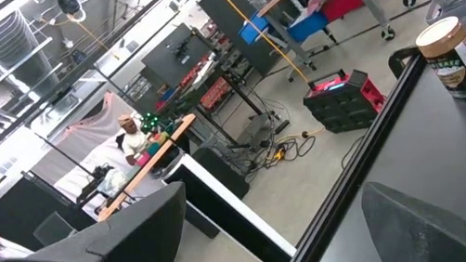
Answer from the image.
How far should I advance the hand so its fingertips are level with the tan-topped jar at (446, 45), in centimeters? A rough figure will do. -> Close to 34 cm.
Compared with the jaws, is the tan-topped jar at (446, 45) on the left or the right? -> Hmm, right.
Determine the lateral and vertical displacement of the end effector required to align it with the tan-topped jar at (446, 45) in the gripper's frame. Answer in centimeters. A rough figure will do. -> It's 26 cm to the right and 4 cm up.
